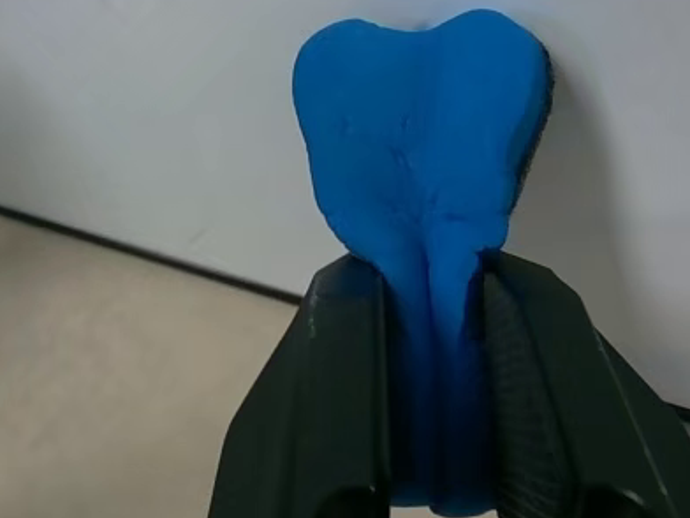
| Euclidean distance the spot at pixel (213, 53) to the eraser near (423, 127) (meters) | 0.049 |
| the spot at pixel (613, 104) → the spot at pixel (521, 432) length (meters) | 0.058 |
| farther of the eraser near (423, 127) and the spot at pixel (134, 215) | spot at pixel (134, 215) |
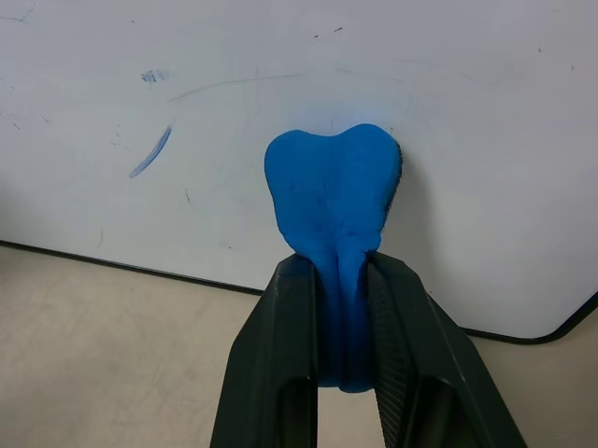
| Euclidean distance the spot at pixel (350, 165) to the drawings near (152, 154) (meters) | 0.072 |
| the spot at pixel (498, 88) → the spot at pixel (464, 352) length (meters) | 0.064 |
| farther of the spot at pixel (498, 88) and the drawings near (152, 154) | drawings near (152, 154) |
